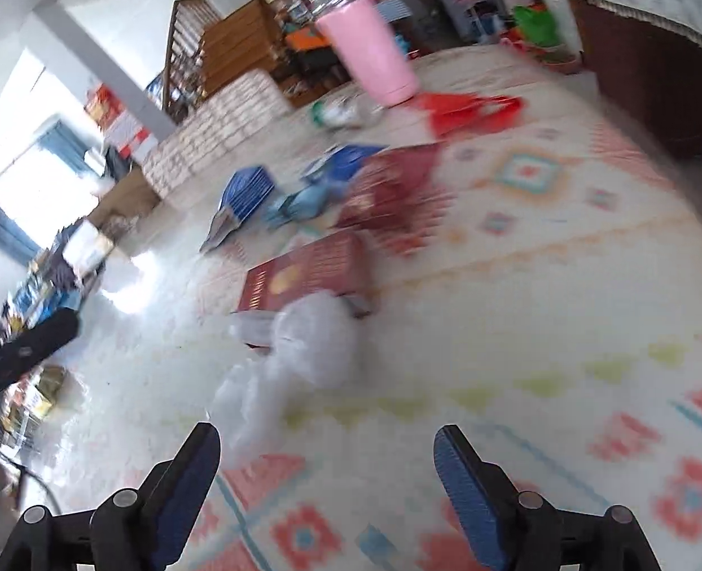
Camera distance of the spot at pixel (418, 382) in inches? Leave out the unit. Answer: 6.1
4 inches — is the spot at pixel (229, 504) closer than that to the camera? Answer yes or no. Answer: No
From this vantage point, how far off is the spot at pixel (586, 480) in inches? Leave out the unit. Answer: 3.6
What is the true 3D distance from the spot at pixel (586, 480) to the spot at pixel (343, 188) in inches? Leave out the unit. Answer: 9.9
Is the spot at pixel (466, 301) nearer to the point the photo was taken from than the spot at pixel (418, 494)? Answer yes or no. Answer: No
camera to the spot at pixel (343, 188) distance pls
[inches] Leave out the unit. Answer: 10.7
